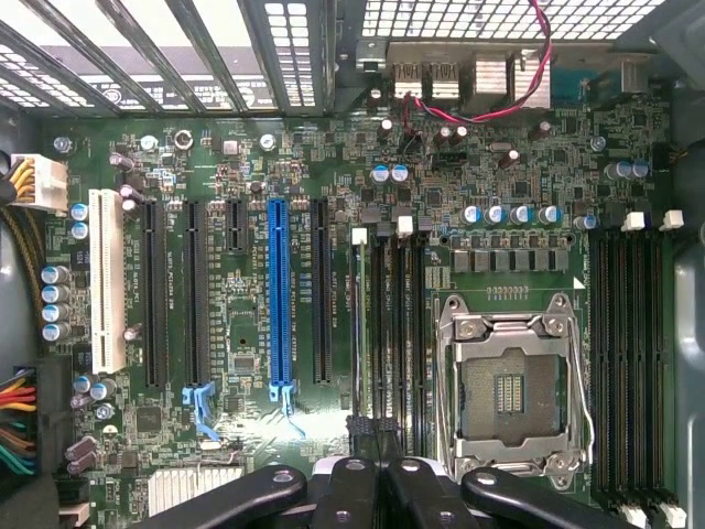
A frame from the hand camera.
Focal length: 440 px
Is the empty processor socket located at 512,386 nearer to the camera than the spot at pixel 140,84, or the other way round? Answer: The spot at pixel 140,84.
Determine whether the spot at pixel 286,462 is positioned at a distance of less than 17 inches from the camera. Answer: Yes.
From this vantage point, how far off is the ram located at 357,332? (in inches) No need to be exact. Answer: Around 9 inches.
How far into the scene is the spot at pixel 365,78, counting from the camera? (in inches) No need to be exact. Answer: Around 8 inches.
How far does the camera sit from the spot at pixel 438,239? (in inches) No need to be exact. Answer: Around 9 inches.
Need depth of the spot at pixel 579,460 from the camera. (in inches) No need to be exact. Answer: Around 9 inches.
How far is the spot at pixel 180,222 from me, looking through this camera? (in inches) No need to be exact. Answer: Around 9 inches.
